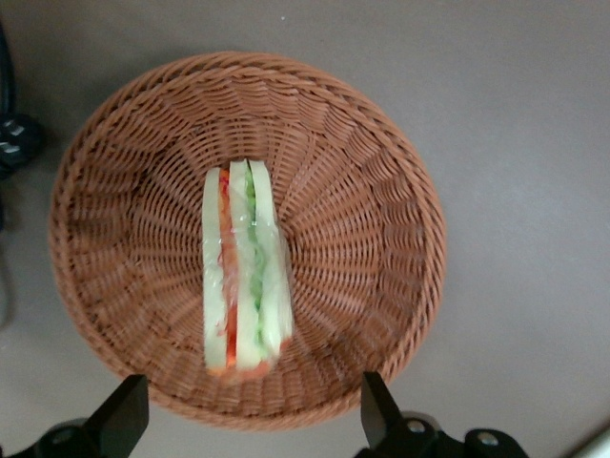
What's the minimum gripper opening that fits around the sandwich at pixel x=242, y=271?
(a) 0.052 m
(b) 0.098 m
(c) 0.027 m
(a)
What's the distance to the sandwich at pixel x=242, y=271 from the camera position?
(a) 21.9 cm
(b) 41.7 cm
(a)
